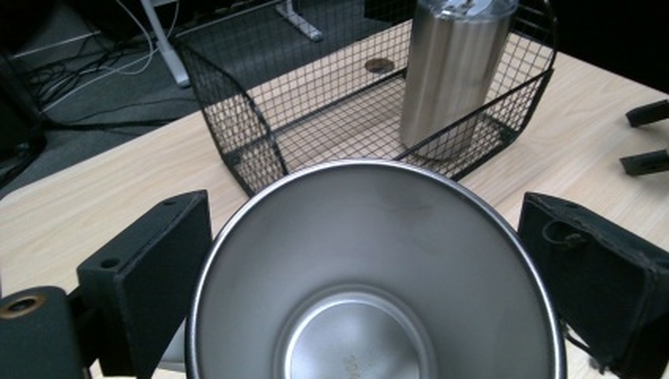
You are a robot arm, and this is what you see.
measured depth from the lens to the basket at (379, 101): 49.9 cm.
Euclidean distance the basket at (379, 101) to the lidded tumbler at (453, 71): 19.0 cm.
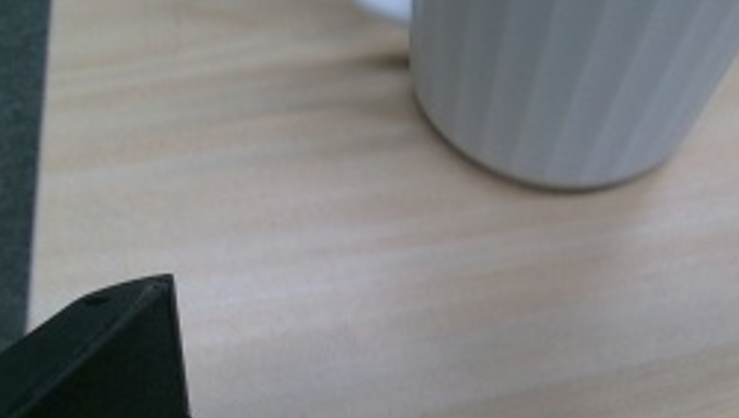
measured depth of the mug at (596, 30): 12.4 cm.
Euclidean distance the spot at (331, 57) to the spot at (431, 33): 5.2 cm.
